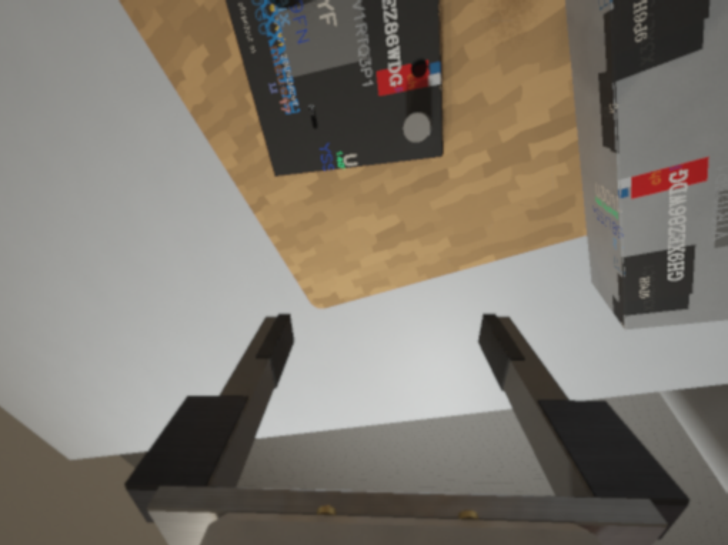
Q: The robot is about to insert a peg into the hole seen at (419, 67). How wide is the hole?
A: 1.1cm.
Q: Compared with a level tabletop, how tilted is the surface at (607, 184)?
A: 90°.
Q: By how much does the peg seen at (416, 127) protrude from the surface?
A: 1.5cm.
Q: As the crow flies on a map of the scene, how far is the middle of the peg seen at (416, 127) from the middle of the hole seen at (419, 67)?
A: 3.3cm.
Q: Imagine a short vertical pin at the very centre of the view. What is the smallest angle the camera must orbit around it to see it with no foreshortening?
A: 56°.
